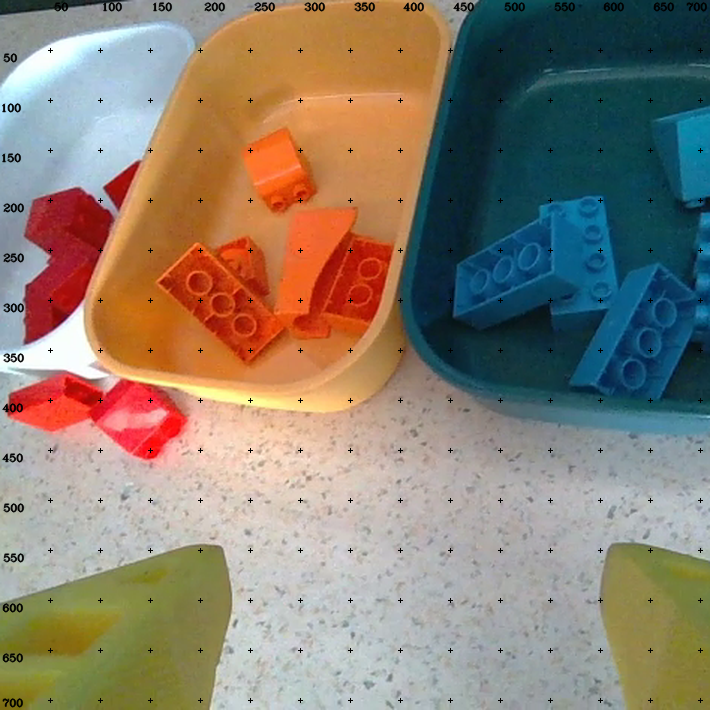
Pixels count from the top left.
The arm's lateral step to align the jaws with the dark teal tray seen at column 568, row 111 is 9.3 centimetres to the right.
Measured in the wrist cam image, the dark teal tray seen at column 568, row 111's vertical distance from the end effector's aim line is 5.0 centimetres up.
